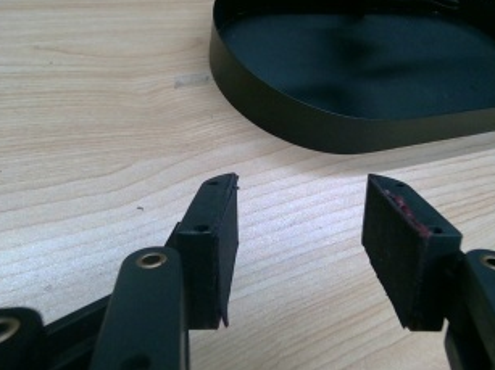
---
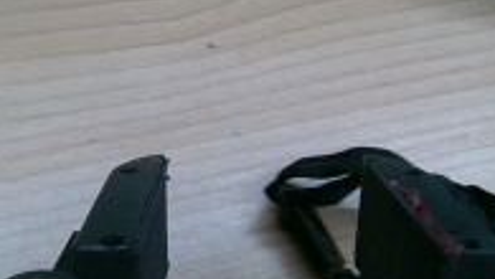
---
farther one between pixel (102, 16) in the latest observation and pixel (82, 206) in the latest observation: pixel (102, 16) in the latest observation
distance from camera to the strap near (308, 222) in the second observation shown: 13.3 cm
